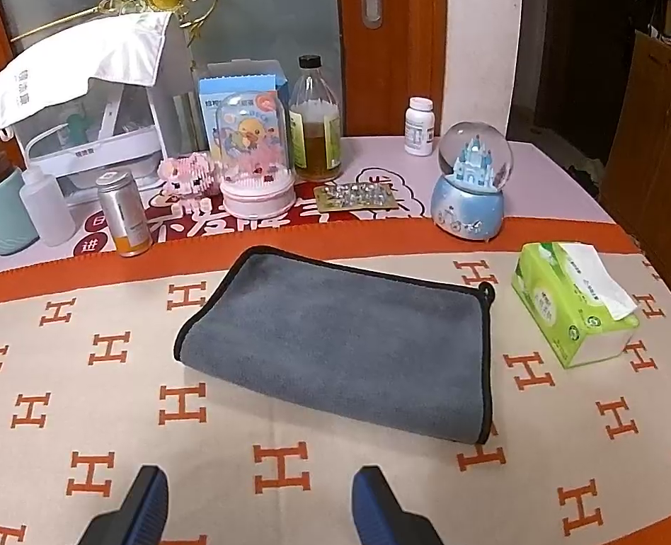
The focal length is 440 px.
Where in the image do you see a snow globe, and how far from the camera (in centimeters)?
(471, 180), 53.9 centimeters

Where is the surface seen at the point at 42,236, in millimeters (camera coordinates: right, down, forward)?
(-444, -77, 559)

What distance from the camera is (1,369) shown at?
38.8 cm

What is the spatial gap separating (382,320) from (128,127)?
487mm

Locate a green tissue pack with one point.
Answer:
(577, 315)

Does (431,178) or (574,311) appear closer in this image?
(574,311)

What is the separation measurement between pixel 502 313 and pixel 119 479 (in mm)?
431

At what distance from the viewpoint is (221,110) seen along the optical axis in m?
0.543

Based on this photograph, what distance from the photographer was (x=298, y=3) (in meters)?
0.680

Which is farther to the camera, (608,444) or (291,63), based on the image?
(291,63)

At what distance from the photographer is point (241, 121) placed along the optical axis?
55.6 cm

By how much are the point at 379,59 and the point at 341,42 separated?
7.6 cm

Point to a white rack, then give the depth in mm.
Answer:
(102, 102), 563 mm

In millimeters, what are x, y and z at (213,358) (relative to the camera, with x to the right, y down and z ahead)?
(-111, 78, 379)

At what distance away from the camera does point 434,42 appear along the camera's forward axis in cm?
72.1

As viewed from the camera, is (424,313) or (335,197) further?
(335,197)

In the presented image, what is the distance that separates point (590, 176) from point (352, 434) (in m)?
2.845

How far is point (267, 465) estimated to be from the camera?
0.327 metres

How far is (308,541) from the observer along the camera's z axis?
27.9cm

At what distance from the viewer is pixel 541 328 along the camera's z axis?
1.464 ft
